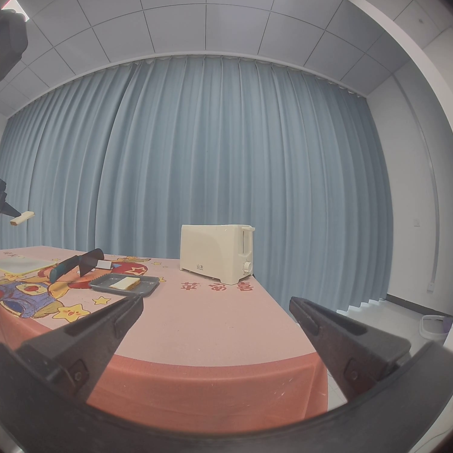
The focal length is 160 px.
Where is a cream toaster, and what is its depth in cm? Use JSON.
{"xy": [214, 251], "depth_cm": 43.3}
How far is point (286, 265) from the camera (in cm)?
124.7
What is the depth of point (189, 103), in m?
1.265
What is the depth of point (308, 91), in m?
1.310
